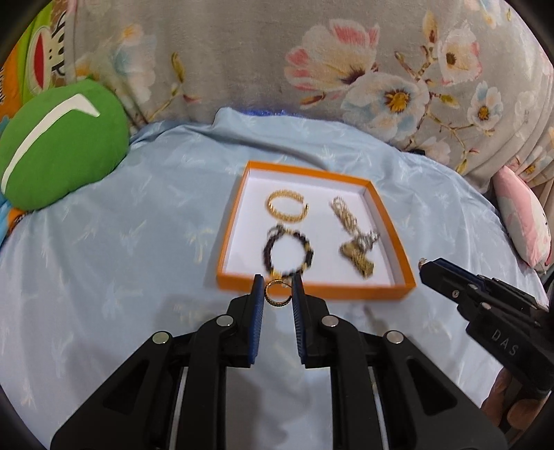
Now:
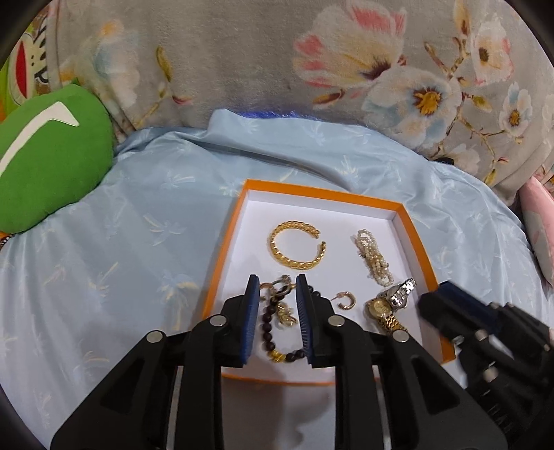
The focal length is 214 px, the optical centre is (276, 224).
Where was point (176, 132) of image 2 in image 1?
[185, 126]
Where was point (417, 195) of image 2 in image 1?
[385, 176]
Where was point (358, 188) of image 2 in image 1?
[335, 170]
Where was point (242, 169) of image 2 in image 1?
[243, 155]
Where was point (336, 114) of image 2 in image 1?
[319, 112]
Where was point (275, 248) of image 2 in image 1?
[271, 208]
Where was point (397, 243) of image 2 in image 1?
[366, 210]
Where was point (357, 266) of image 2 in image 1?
[333, 222]
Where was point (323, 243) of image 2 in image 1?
[306, 205]
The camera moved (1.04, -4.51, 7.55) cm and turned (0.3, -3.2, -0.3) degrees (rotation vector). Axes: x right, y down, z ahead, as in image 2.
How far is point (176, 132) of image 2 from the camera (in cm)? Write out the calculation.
In image 1: (185, 126)
Lens distortion: too large to triangulate
Depth by eye ≈ 32.8 cm
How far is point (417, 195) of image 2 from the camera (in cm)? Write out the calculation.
In image 1: (385, 176)
Lens distortion: too large to triangulate
Depth by eye ≈ 28.8 cm
